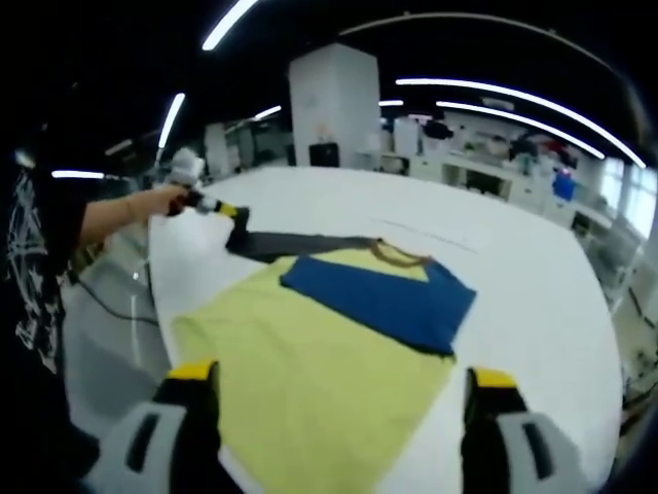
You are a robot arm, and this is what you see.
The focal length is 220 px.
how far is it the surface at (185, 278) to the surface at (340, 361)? Roughly 38.9 centimeters.
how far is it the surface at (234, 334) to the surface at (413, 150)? Roughly 256.2 centimeters.
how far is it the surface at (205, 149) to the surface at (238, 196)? Roughly 504.2 centimeters.
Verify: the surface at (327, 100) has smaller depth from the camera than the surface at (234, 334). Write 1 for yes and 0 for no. 0
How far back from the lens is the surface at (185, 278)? Roughly 39.6 centimeters.
